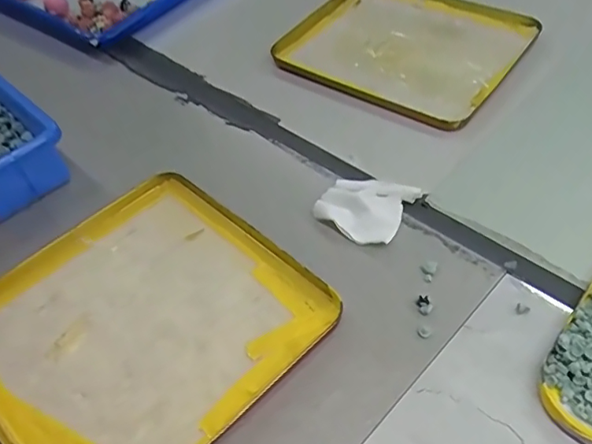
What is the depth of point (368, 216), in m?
0.457
